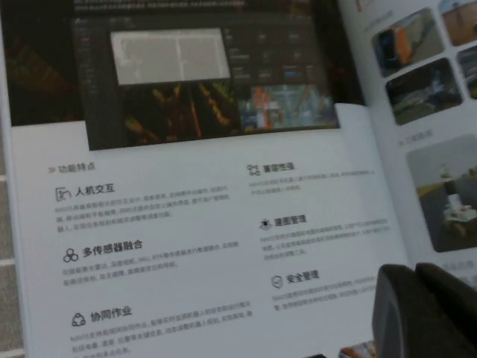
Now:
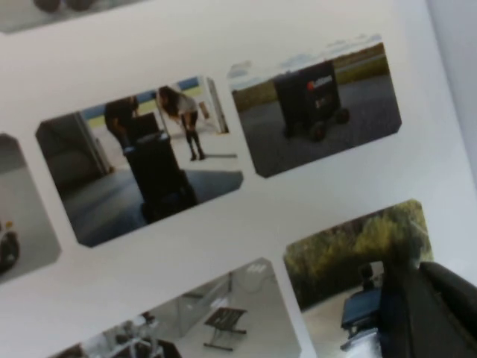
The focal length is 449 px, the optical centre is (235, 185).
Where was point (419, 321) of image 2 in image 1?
on the gripper
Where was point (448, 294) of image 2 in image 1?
on the gripper
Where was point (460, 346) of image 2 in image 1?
on the gripper
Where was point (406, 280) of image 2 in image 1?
on the gripper
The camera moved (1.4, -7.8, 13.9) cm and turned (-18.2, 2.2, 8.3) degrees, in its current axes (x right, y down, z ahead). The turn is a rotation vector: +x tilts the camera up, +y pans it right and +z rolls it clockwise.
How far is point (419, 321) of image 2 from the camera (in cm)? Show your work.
Match in image 1: it moves with the camera, so can't triangulate
Estimated depth ~ 8.2 cm
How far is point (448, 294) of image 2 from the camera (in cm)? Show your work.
Match in image 1: it moves with the camera, so can't triangulate
Estimated depth ~ 9.4 cm
